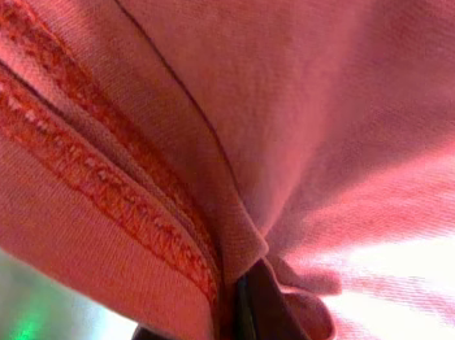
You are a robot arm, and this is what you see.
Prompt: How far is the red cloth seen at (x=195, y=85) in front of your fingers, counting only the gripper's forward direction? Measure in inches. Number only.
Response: 0.5

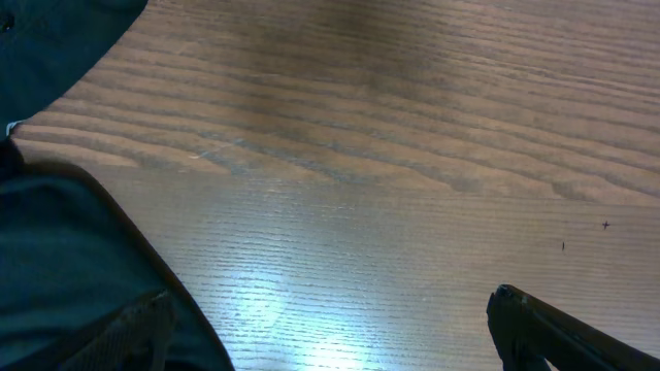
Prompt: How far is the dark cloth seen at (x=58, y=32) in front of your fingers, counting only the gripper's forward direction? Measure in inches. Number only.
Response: 6.2

